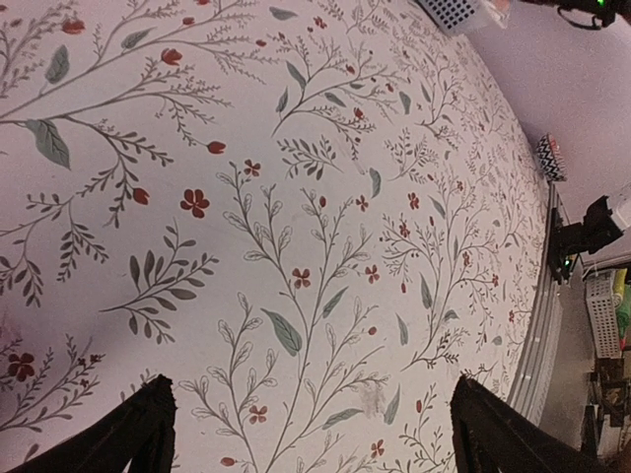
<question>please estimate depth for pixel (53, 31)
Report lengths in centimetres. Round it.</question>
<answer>Roughly 14 centimetres</answer>
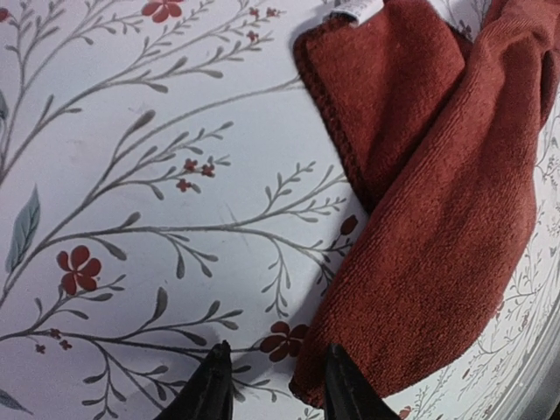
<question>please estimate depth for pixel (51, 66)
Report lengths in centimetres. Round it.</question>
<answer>Roughly 7 centimetres</answer>
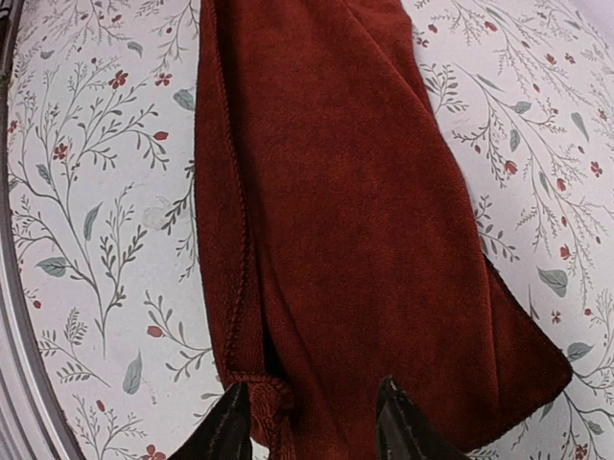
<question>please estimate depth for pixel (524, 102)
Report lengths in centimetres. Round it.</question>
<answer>Roughly 22 centimetres</answer>
